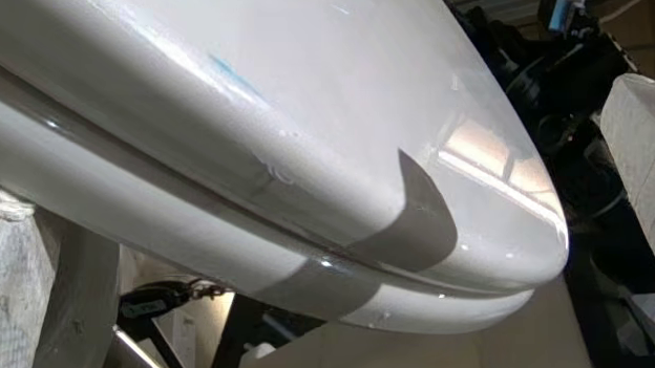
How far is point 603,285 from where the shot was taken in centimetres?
33.0

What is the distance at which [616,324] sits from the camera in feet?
1.036

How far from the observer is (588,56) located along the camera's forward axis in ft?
1.946

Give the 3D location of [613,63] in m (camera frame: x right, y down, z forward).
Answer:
(0.244, -0.104, 0.591)

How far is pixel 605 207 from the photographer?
0.623 meters

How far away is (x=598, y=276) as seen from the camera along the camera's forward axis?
33.5cm

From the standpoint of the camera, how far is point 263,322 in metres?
0.530

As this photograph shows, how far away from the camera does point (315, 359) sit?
0.459m

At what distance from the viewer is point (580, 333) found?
0.319 metres

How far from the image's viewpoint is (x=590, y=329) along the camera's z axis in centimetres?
31.8
